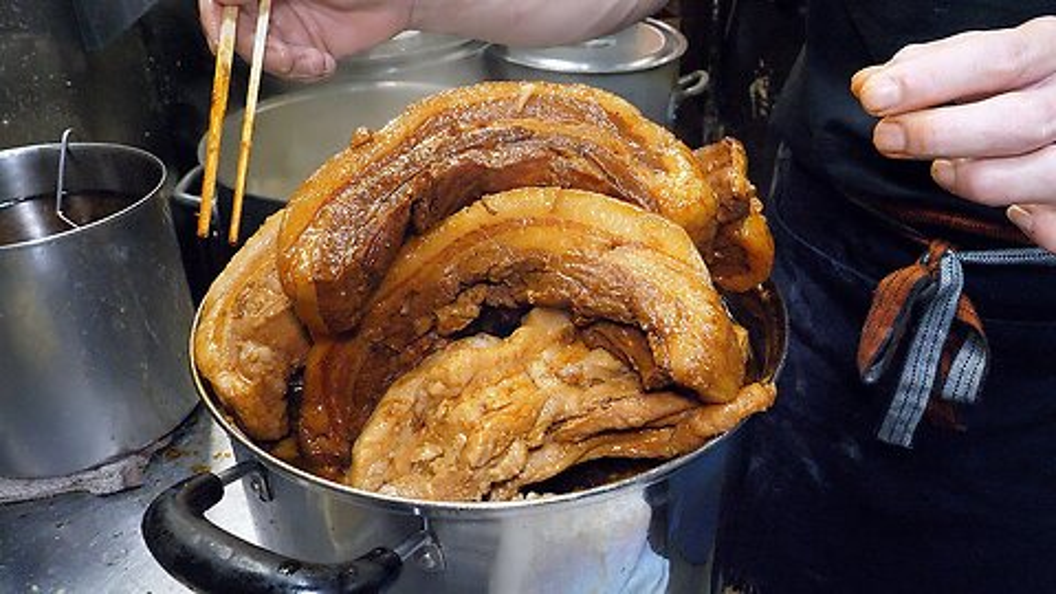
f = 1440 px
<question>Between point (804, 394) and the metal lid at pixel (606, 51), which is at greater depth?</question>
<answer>metal lid at pixel (606, 51)</answer>
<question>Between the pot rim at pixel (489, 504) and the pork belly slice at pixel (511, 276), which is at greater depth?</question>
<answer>pork belly slice</answer>
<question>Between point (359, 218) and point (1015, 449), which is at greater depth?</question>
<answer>point (1015, 449)</answer>
